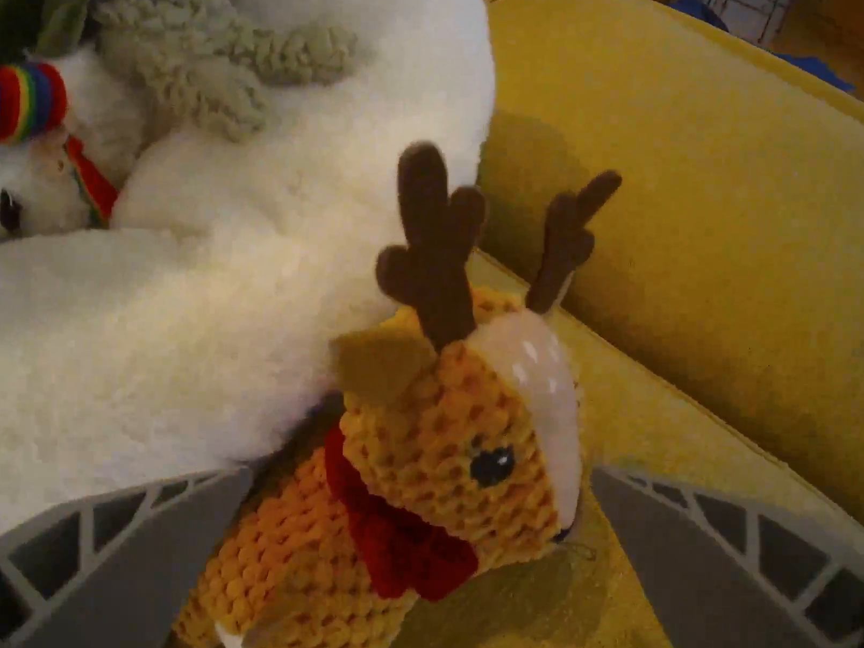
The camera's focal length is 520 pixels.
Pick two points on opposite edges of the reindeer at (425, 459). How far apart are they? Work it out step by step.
True size ≈ 6.6 cm
Opposite edges: (341, 419), (570, 529)
Size in pixels = √((570 - 341)² + (529 - 419)²) = 254 px
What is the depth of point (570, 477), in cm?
13.7
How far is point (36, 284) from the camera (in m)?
0.130
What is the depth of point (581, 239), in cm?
15.3
